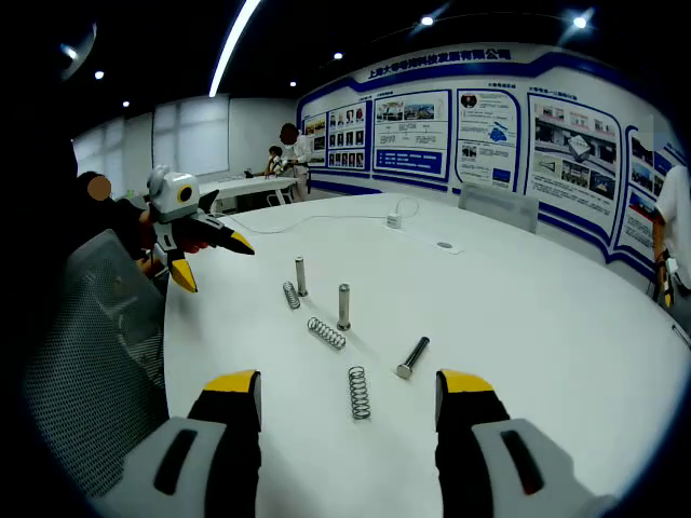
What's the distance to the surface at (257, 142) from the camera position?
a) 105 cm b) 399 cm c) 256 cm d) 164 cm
b) 399 cm
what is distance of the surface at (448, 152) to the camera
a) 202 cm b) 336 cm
a) 202 cm
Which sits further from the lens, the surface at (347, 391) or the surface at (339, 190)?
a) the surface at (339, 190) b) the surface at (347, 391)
a) the surface at (339, 190)
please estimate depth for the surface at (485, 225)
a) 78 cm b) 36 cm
a) 78 cm
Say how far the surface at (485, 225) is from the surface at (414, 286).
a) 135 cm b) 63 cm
b) 63 cm
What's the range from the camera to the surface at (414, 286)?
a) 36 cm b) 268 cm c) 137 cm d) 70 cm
a) 36 cm
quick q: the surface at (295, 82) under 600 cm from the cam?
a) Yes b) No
a) Yes
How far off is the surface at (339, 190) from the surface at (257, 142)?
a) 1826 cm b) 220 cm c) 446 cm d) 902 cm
b) 220 cm
